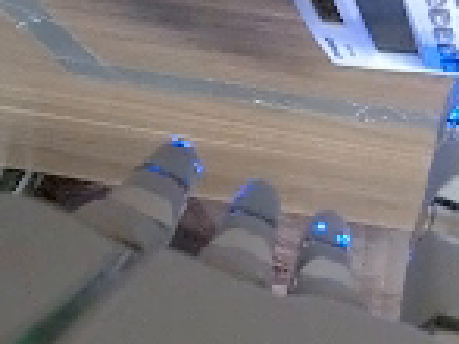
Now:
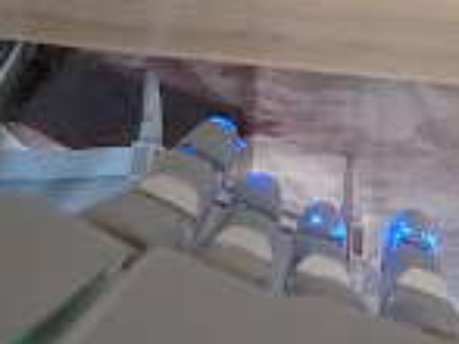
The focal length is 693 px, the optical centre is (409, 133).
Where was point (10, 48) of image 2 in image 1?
[20, 177]
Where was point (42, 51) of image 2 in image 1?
[51, 182]
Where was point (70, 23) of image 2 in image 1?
[84, 161]
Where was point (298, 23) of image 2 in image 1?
[315, 179]
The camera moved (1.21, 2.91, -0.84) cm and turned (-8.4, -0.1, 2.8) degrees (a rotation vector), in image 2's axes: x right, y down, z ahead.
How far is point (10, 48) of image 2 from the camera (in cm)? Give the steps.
In image 1: (20, 177)
Lens distortion: small, but non-square pixels can throw off triangulation
Depth ≈ 55.4 cm
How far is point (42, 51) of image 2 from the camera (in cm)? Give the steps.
In image 1: (51, 182)
Lens distortion: small, but non-square pixels can throw off triangulation
Depth ≈ 55.3 cm
